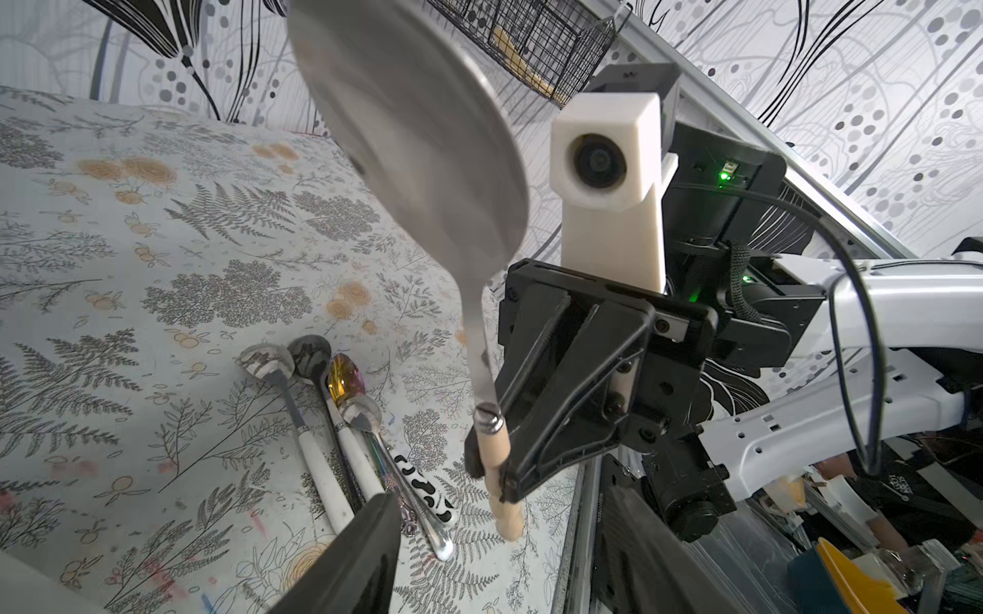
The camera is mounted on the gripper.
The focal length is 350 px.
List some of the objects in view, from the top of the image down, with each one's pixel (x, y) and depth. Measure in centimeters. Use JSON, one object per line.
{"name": "black wire basket", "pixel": [578, 37], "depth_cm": 52.1}
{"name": "silver metal spoon", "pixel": [311, 354], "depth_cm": 32.6}
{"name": "spoon with white handle", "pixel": [311, 354], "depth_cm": 32.6}
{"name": "silver metal spoon", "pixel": [272, 364], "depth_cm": 31.1}
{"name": "silver metal spoon", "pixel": [362, 419], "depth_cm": 32.2}

